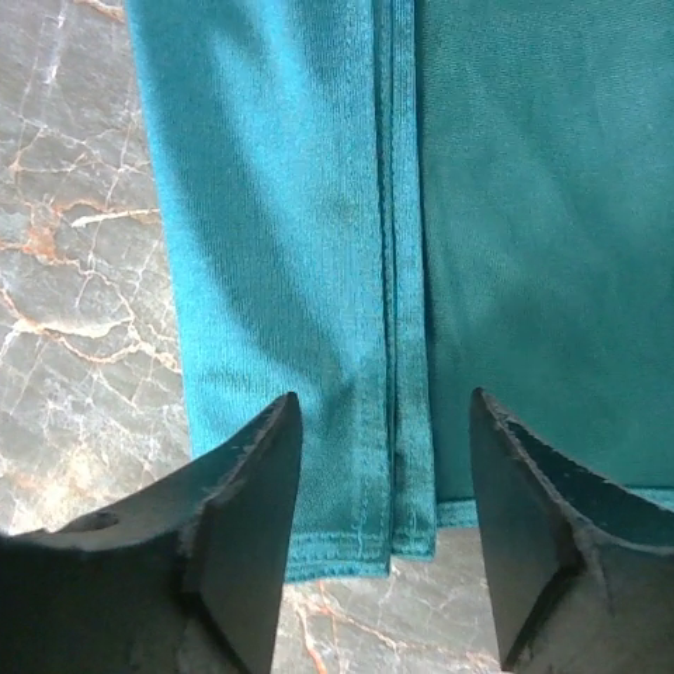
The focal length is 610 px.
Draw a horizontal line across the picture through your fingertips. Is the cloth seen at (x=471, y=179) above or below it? above
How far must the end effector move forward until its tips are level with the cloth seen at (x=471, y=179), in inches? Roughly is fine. around 2 inches
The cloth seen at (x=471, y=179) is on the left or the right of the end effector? right
